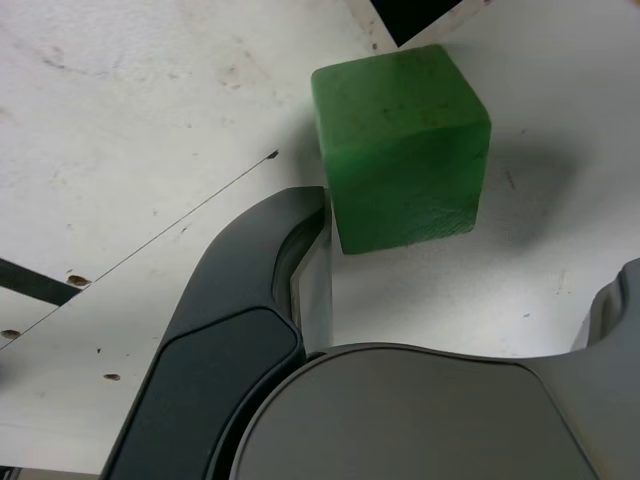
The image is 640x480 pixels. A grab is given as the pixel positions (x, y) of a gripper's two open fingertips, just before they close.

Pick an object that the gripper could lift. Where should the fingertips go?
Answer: [[292, 155], [490, 103]]

